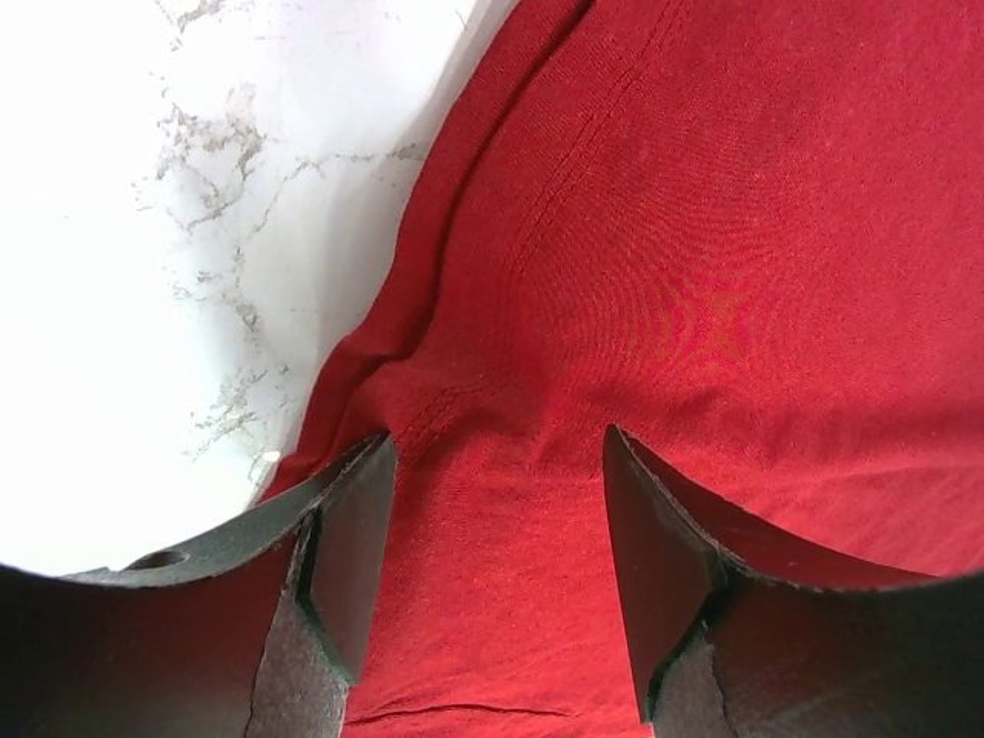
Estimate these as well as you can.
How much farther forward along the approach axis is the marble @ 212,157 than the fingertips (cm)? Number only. 2
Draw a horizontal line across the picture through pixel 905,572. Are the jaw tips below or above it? above
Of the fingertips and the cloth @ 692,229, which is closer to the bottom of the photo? the fingertips
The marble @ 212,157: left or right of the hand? left
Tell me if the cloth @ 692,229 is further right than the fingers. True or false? true
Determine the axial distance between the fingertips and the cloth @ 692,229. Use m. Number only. 0.04
